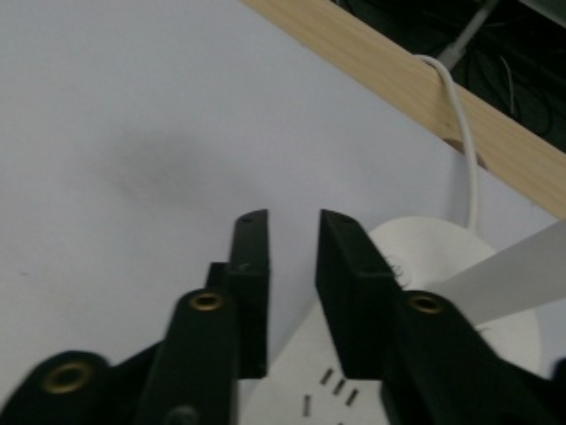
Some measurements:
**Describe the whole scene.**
Two black gripper fingers reach over a plain, pale surface. To the right is a round white base with an upright white part, and a white cord runs from it over a wooden edge. Beyond the edge is a dark area with more cables.

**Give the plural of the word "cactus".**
The plural of "cactus" is "cacti" or "cactuses".

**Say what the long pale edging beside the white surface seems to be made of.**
It seems to be made of light-coloured wood.

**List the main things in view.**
Black gripper fingers, pale surface, wooden edge, round white base, white object with dark slots, cords

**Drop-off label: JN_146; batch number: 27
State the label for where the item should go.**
The item should go to JN_146.

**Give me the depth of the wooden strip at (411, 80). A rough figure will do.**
About 34 cm from the camera.

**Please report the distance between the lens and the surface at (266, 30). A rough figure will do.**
It's 31 cm away.

